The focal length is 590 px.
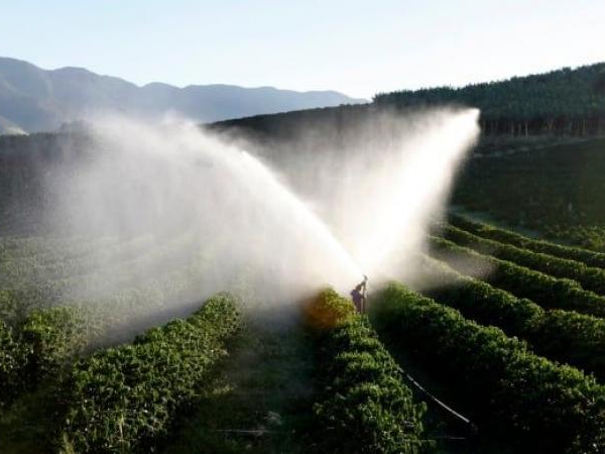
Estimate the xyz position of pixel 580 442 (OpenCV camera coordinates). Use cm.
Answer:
(589, 456, 1264)

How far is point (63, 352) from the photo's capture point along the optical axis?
814 inches

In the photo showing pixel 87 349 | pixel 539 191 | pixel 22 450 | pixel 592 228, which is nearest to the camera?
pixel 22 450

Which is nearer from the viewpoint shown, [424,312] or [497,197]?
[424,312]

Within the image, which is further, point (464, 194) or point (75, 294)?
point (464, 194)

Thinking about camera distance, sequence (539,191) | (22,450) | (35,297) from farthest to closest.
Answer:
(539,191) > (35,297) > (22,450)

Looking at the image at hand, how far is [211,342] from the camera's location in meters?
22.1

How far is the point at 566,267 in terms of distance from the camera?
103 ft

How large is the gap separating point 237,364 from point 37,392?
6943mm

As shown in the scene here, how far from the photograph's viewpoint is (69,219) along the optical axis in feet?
230

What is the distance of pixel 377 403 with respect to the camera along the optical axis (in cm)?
1409

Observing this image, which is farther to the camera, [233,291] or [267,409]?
[233,291]

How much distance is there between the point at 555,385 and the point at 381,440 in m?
4.87

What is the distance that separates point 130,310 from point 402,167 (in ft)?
167

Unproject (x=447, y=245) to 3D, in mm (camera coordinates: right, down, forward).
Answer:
(10088, 1303, 41486)

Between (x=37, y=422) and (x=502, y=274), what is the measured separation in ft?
75.0

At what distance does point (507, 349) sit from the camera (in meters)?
17.5

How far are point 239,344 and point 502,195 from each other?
171ft

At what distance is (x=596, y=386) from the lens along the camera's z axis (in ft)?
46.7

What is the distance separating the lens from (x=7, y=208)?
77.5 meters

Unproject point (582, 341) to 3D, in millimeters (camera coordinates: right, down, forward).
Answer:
(9010, 3687, 19219)

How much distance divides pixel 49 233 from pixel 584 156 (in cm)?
6712

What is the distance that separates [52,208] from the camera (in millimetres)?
77185
